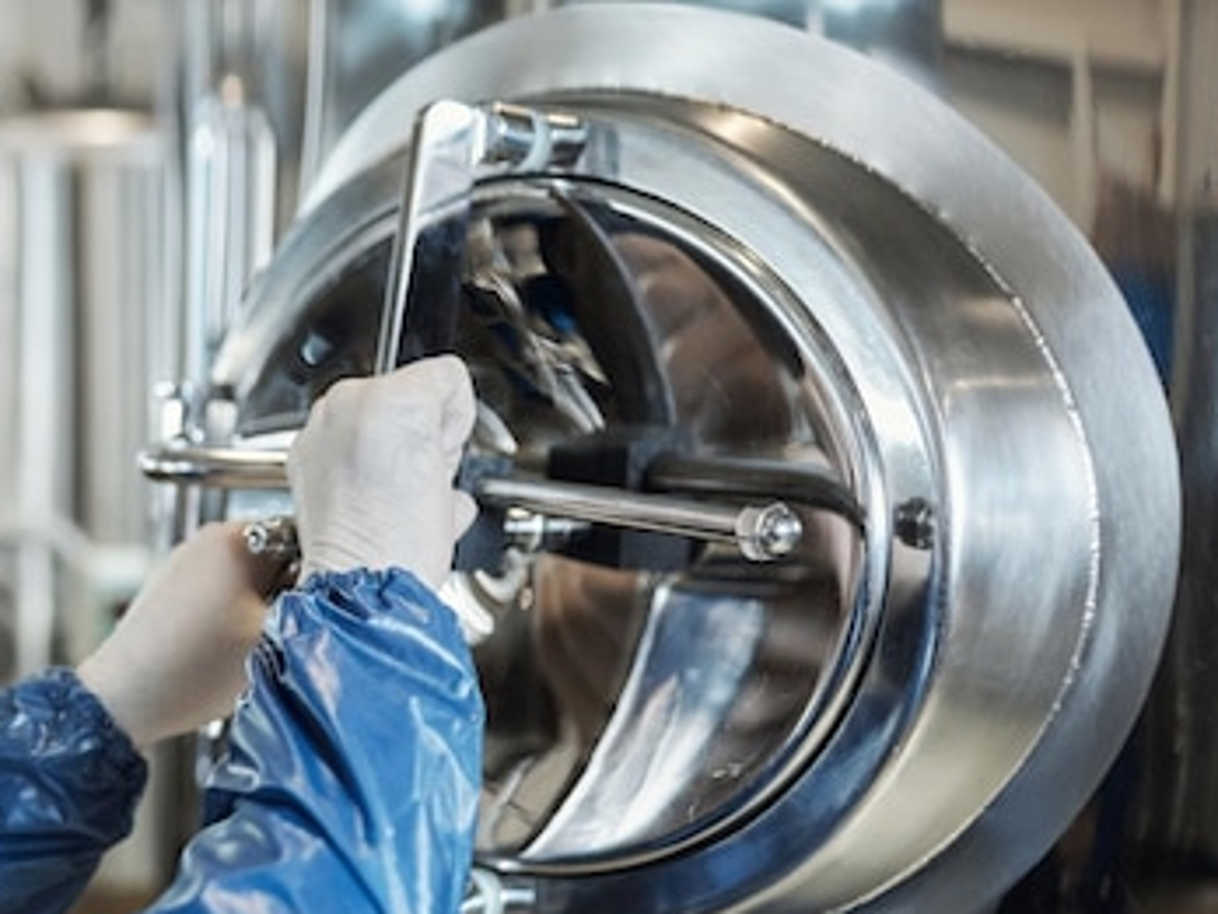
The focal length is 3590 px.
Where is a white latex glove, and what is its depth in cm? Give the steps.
Position in the image: (386, 471)
Opposite edges: (344, 569), (428, 358)
Size in pixels = sqrt((428 - 344)^2 + (569 - 358)^2) = 227 px
Physical size ≈ 9.9 cm
Depth = focal length * physical size / size in pixels = 3590 * 9.9 / 227 = 156.6 cm
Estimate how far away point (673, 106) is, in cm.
172.8
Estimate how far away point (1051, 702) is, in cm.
164.0
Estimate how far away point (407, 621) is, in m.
1.515
